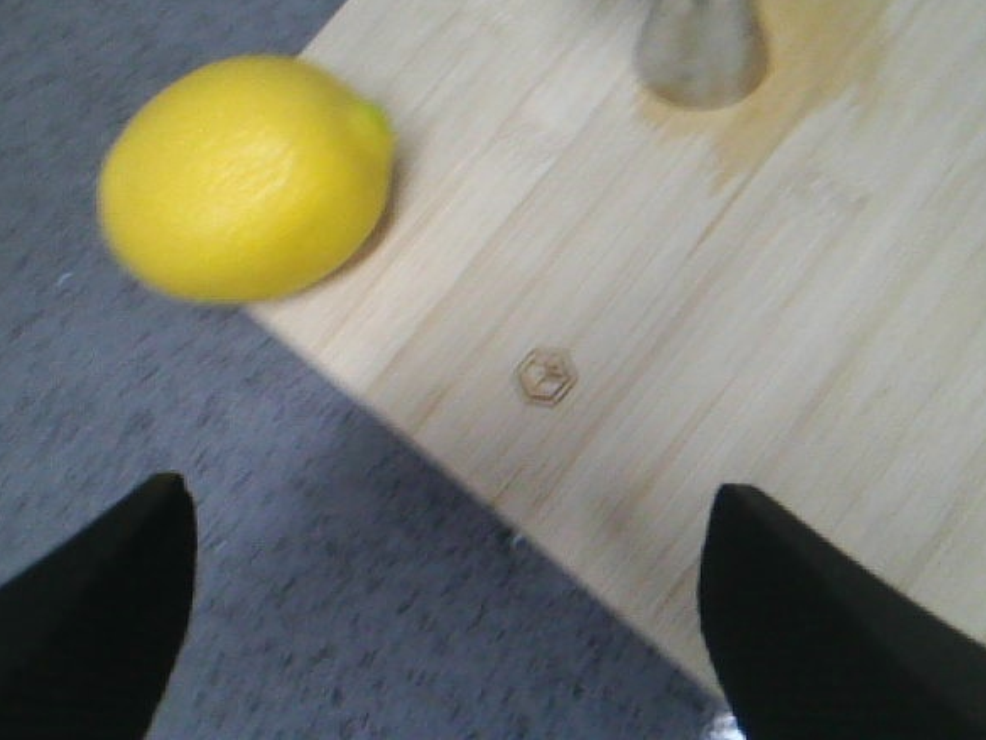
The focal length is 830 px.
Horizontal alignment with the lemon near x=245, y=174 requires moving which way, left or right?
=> Left
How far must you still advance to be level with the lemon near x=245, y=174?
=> 11.0 cm
